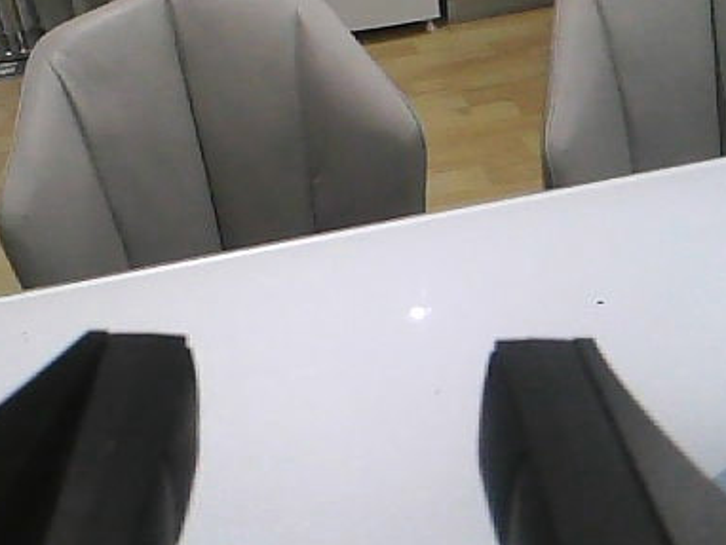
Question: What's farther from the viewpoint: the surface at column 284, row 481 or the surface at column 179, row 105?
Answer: The surface at column 179, row 105

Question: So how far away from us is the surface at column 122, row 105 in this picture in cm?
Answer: 110.6 cm

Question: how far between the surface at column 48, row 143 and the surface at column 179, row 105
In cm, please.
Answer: 16.9 cm

